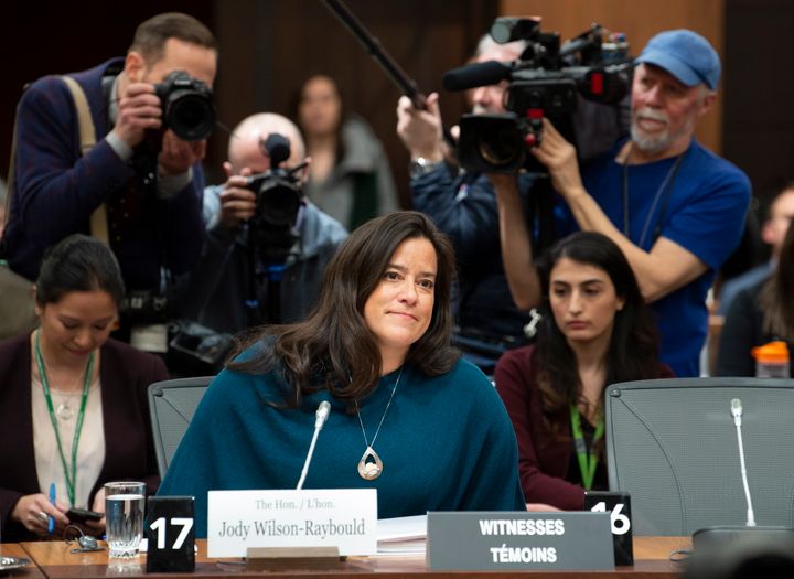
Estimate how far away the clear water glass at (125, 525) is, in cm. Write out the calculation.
Opposite edges: (125, 481), (125, 559)
Physical size across the view ~ 12.9 cm
Size in the image = 559 - 481 = 78 px
Focal length ~ 2760 px
Depth = focal length * physical size / size in the image = 2760 * 12.9 / 78 = 456.5 cm
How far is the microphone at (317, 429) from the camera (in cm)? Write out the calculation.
Opposite edges: (326, 400), (295, 488)
Physical size across the view ~ 17.8 cm
Size in the image = sqrt((326 - 295)**2 + (488 - 400)**2) = 93 px
Depth = focal length * physical size / size in the image = 2760 * 17.8 / 93 = 528.3 cm
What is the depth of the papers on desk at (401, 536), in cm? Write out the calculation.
Opposite edges: (376, 535), (426, 535)
Physical size across the view ~ 8.7 cm
Size in the image = 426 - 376 = 50 px
Depth = focal length * physical size / size in the image = 2760 * 8.7 / 50 = 480.2 cm
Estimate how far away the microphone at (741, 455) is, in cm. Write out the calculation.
Opposite edges: (735, 398), (749, 527)
Physical size across the view ~ 28.0 cm
Size in the image = sqrt((749 - 735)**2 + (527 - 398)**2) = 130 px
Depth = focal length * physical size / size in the image = 2760 * 28.0 / 130 = 594.5 cm
